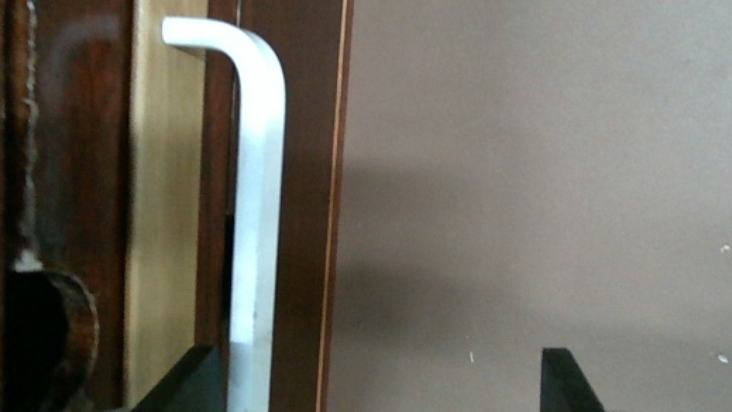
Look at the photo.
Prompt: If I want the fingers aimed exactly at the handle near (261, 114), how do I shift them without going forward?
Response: 29 millimetres left, 78 millimetres up.

